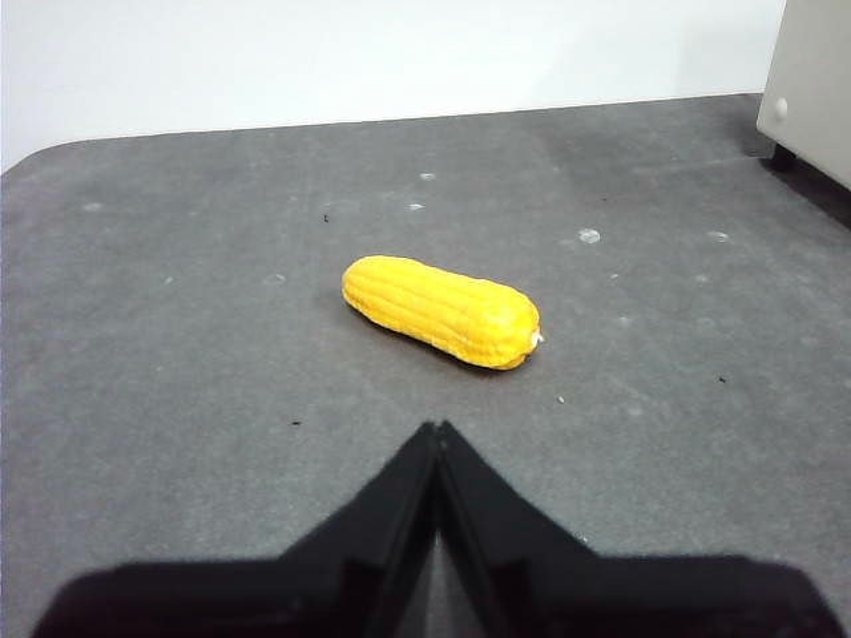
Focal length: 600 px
(1) What's the horizontal offset of the yellow corn cob from the tool tip in this view? Roughly is fine.
Solution: 2 centimeters to the right
(2) Determine the axial distance between the fingertips and the yellow corn cob. Roughly is fine.
Solution: 18 centimeters
